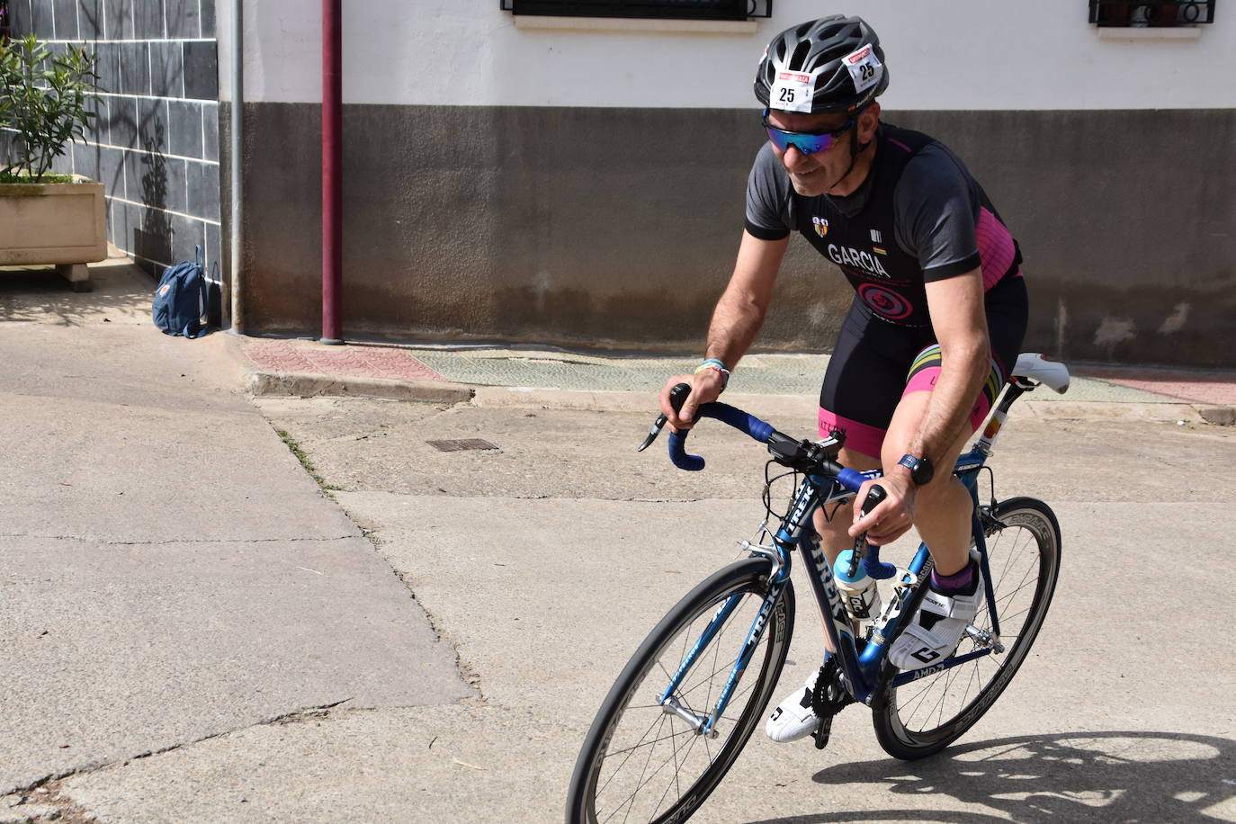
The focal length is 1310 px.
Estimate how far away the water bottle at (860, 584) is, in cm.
353.5
